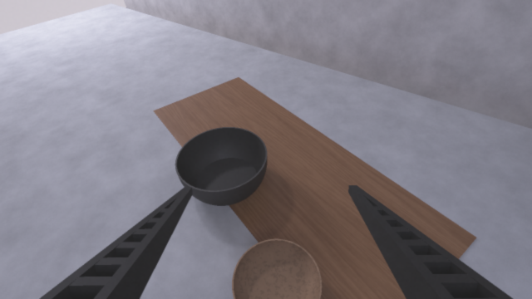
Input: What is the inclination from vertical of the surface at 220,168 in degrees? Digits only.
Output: 90
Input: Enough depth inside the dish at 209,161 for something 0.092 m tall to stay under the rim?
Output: No
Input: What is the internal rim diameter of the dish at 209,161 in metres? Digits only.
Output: 0.135
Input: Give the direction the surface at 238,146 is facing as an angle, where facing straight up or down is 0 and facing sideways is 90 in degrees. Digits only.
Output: 68
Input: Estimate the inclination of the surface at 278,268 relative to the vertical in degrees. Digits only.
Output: 90
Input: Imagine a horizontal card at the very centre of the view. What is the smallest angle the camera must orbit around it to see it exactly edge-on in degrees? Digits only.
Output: 43
